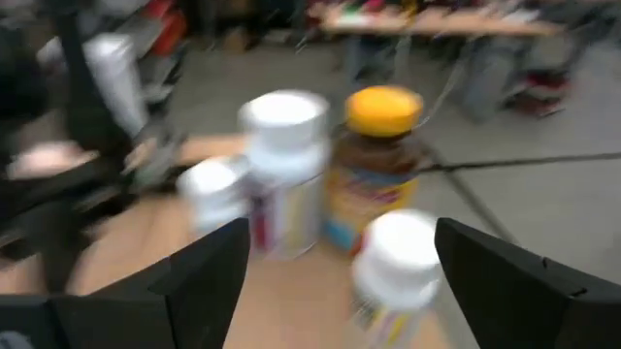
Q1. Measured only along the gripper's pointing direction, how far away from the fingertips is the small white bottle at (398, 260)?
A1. 1.7 in.

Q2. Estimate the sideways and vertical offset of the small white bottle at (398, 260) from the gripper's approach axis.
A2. 1.4 in right, then 1.7 in down.

